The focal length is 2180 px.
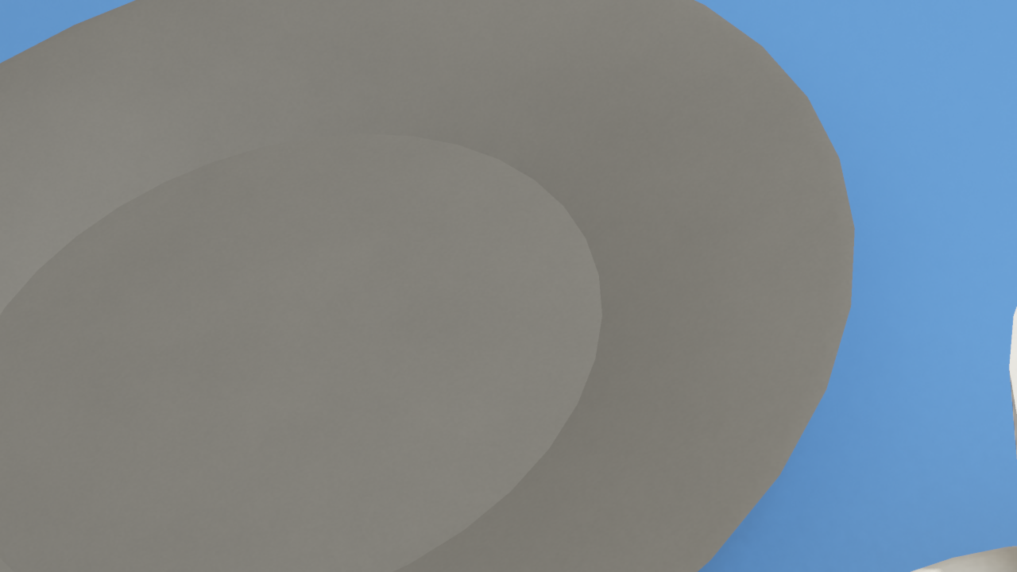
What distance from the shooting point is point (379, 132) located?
422mm

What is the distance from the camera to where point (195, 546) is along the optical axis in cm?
35.3

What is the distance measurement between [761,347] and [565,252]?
54mm

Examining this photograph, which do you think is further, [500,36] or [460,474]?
[500,36]

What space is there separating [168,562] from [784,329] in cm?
10.6

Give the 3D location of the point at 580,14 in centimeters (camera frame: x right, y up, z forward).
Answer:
(1.4, 5.2, 41.8)

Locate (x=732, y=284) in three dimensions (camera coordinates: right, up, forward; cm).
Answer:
(3.7, 0.0, 35.9)

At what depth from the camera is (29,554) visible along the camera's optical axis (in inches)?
14.17

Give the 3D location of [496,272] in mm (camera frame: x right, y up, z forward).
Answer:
(-2, 2, 386)

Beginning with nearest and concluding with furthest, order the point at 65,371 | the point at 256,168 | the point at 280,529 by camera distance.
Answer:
the point at 280,529 → the point at 65,371 → the point at 256,168

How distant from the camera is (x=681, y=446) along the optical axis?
334 millimetres

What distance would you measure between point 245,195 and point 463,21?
0.181 feet

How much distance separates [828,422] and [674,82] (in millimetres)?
79

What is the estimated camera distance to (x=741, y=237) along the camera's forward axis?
1.199 ft

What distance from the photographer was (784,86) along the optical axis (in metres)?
0.385

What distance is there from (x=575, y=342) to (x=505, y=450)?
0.084ft

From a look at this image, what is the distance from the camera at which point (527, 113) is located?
0.410 metres

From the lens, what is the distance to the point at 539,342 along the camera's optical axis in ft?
1.216

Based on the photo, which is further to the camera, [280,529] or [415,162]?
[415,162]

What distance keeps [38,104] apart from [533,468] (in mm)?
146

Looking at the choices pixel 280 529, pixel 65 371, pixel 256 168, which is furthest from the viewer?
pixel 256 168

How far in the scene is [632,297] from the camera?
37.0 cm

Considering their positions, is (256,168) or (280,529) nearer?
(280,529)
